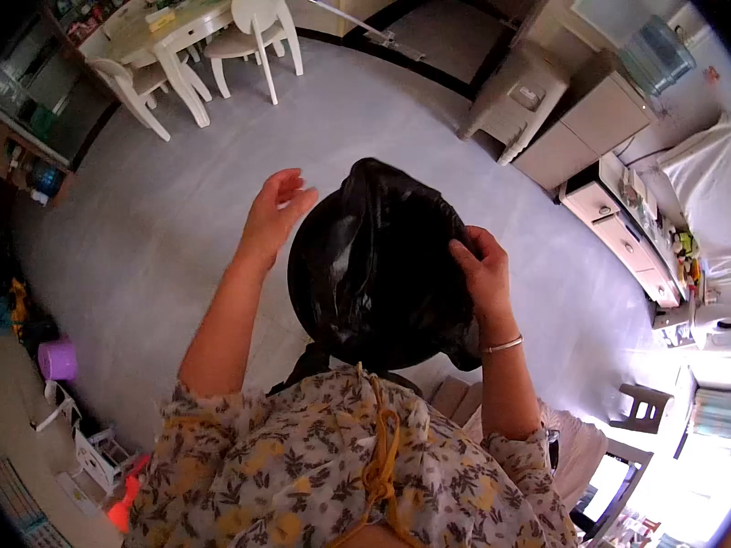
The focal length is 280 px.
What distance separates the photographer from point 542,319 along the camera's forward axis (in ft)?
4.477

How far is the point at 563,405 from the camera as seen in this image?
1367 millimetres

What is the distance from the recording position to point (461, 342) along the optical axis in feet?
1.104

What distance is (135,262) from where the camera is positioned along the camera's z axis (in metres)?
1.185

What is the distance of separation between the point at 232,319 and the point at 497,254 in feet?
1.086

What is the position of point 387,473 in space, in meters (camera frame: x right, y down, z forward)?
(0.016, 0.146, 0.167)

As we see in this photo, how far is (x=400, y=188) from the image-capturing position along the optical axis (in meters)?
0.338

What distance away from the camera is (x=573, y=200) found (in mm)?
1347

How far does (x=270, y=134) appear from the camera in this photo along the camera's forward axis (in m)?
1.395

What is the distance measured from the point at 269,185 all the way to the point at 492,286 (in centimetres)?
29.5

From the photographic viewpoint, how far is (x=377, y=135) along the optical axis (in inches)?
58.81

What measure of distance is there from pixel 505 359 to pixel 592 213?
173.2cm

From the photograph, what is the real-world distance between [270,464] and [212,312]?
0.179 m

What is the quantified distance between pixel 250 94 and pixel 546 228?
6.604 ft

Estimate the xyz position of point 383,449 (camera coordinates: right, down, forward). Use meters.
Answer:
(0.014, 0.138, 0.189)

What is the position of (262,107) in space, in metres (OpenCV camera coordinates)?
(-0.627, -1.026, 1.412)

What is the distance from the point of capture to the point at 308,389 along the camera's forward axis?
0.325 m
